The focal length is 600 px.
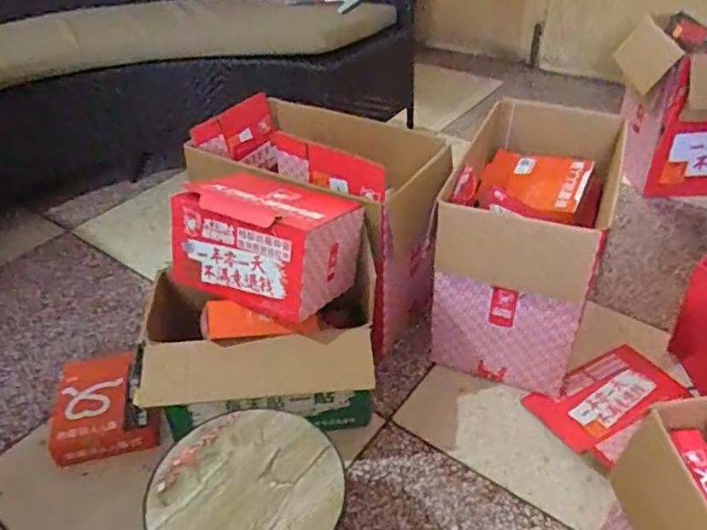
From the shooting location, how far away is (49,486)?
3.777 feet

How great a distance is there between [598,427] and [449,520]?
0.375 metres

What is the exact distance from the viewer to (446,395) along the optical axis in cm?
131.6

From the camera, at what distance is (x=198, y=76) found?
1.707 m

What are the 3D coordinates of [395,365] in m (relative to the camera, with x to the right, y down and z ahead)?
(0.097, 0.230, 1.366)

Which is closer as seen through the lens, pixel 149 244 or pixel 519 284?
pixel 519 284

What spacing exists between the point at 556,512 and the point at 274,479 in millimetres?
580

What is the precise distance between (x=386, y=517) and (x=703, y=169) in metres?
1.451

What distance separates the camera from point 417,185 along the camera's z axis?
57.12 inches

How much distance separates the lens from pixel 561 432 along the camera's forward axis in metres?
1.233

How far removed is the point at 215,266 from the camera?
1.022 m

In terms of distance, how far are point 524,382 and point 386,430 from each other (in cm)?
32.4

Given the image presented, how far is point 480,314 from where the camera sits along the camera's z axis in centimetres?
126.0

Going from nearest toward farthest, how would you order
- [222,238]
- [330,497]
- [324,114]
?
[330,497] < [222,238] < [324,114]

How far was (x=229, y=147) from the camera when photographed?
4.676 feet

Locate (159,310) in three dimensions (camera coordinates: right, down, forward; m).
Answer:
(-0.344, 0.081, 1.058)

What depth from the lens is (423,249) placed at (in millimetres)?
1255

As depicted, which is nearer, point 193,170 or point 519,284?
point 519,284

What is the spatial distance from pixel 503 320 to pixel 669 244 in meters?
0.766

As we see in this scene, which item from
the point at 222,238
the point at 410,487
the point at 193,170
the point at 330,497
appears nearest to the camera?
the point at 330,497

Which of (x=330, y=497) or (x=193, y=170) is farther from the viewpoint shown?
(x=193, y=170)

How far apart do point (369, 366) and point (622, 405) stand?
24.26 inches

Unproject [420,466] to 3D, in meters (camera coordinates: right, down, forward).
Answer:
(0.134, 0.401, 1.190)
